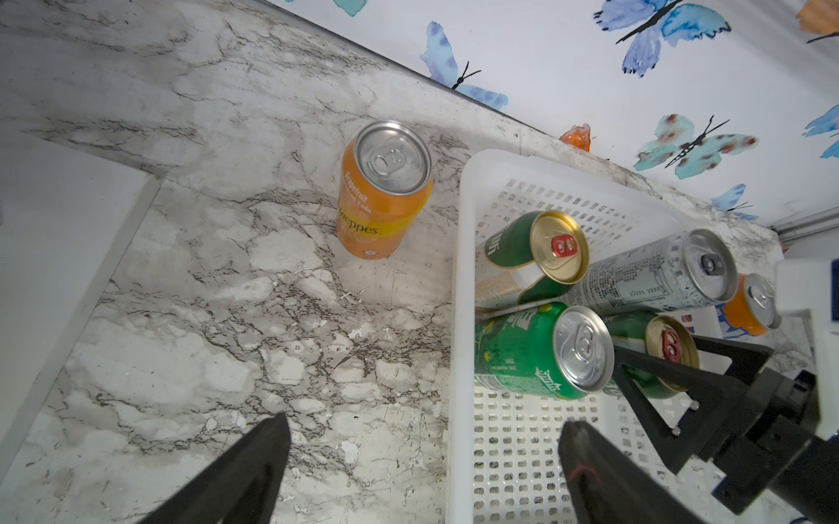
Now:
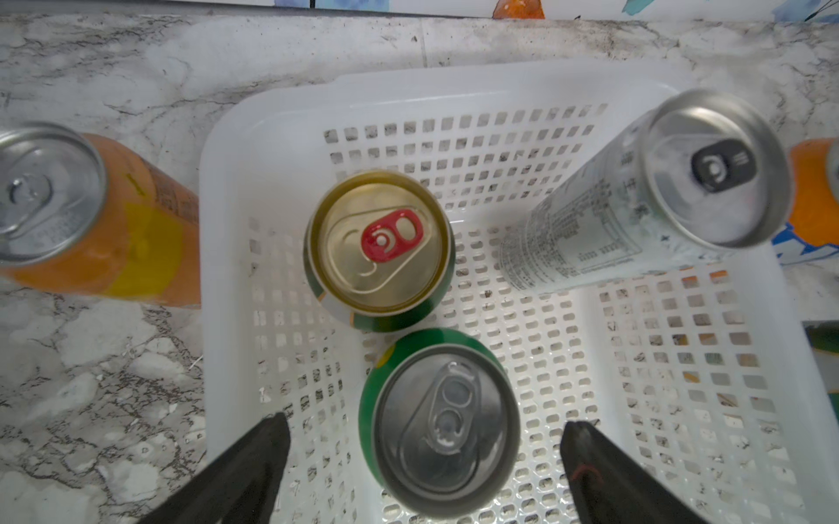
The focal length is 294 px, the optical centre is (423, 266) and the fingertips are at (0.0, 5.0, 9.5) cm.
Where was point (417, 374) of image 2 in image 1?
[570, 318]
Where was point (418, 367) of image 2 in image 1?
[572, 314]
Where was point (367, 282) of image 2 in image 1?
[551, 264]
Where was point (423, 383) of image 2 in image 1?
[573, 323]
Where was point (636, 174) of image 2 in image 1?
[679, 256]
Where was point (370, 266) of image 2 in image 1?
[553, 256]
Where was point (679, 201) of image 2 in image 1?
[695, 274]
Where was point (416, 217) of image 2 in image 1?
[575, 241]
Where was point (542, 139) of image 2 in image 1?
[604, 225]
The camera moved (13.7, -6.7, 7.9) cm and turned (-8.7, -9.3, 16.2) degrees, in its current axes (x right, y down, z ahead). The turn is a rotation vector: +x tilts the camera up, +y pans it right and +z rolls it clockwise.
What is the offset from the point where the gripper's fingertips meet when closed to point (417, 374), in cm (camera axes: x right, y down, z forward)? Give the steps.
Same point in image 1: (570, 318)
Lens distortion: small
With the camera's turn undone = (570, 318) rotated by (8.7, 9.3, -16.2) degrees = (638, 222)
Shift in x = 638 - 417 = 221 px
Pixels from centre = 638 - 423 = 215 px
Depth = (focal length * move right - pixels from centre * move ahead) / shift = (294 * 13.7 - 215 * 7.9) / 221 = (4027.8 - 1698.5) / 221 = 2329.3 / 221 = 10.5 cm
Right of the camera: about -0.2 cm
Down from the camera: about 3.6 cm
From the fingertips = (right, down, depth) - fingertips = (-0.2, 3.6, 10.5) - (0.0, 5.0, 9.5) = (-0.2, -1.4, 1.0) cm
Between the fingers? no
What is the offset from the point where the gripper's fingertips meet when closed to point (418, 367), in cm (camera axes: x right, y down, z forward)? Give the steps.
Same point in image 1: (572, 314)
Lens distortion: small
With the camera's turn undone = (572, 314) rotated by (8.7, 9.3, -16.2) degrees = (639, 217)
Shift in x = 639 - 418 = 221 px
Pixels from centre = 639 - 423 = 216 px
Depth = (focal length * move right - pixels from centre * move ahead) / shift = (294 * 13.7 - 216 * 7.9) / 221 = (4027.8 - 1706.4) / 221 = 2321.4 / 221 = 10.5 cm
Right of the camera: about -0.2 cm
Down from the camera: about 3.3 cm
From the fingertips = (right, down, depth) - fingertips = (-0.2, 3.3, 10.5) - (0.0, 5.0, 9.5) = (-0.2, -1.7, 1.0) cm
Between the fingers? no
